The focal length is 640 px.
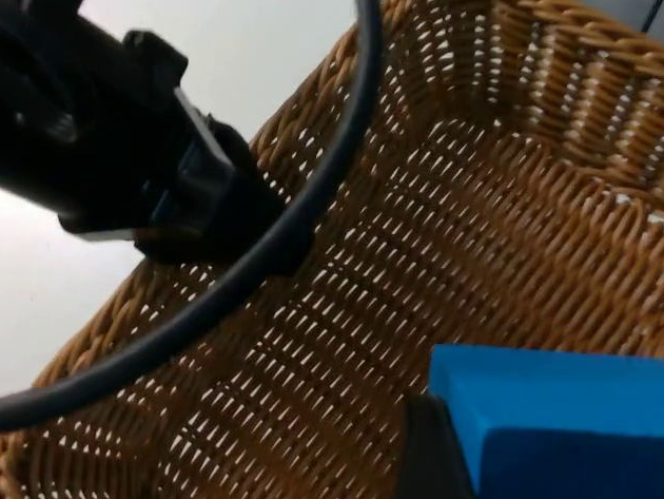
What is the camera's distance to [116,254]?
40.9 cm

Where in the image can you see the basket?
[470, 209]

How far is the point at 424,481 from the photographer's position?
85 mm

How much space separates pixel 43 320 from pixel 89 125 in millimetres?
251

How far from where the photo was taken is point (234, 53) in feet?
1.520

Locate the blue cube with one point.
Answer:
[565,421]

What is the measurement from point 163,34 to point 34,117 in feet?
1.065

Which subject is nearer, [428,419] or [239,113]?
[428,419]

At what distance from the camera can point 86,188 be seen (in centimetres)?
18.5

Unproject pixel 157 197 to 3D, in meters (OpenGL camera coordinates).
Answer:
(-0.054, 0.016, -0.199)

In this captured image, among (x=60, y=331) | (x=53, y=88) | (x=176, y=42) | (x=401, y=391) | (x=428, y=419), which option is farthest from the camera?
(x=176, y=42)

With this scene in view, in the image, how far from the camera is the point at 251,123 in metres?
0.440

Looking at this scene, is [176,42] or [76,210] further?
[176,42]

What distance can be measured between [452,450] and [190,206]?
131mm

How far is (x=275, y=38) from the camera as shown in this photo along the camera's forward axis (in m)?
0.466

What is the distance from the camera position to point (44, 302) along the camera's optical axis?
0.400 metres

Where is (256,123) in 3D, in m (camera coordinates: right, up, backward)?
(-0.051, 0.085, -0.439)

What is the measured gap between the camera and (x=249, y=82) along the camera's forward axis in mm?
453
